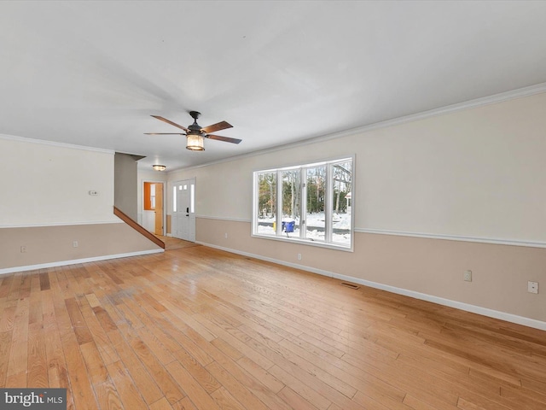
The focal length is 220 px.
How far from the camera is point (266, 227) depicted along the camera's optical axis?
5371mm

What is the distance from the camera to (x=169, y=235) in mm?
8414

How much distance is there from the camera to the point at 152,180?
26.9ft

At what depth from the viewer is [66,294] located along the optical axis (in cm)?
319

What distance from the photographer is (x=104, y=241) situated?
5211mm

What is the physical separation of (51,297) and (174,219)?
515cm

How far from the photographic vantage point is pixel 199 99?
8.77 feet

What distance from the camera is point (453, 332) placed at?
7.61 ft

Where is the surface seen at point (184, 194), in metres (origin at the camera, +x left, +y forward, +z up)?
(3.06, 7.67, 0.37)

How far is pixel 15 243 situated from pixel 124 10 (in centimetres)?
522

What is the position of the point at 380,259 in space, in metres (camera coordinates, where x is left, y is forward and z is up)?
(-1.69, 3.48, -0.85)

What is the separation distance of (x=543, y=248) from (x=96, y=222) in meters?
7.52

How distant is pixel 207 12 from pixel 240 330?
8.97 ft

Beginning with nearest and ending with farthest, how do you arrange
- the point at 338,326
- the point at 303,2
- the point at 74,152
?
the point at 303,2
the point at 338,326
the point at 74,152

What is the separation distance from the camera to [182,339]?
216cm

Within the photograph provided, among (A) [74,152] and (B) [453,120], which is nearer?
(B) [453,120]

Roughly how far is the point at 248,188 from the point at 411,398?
470cm

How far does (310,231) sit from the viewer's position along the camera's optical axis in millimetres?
4516

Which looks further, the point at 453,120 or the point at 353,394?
the point at 453,120

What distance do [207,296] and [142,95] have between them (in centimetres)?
271

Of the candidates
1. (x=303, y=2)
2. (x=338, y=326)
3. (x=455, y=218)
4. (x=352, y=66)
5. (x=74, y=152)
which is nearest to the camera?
(x=303, y=2)

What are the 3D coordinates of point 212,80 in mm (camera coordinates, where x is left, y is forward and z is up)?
(618, 2271, 1276)

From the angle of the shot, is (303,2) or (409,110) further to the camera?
(409,110)
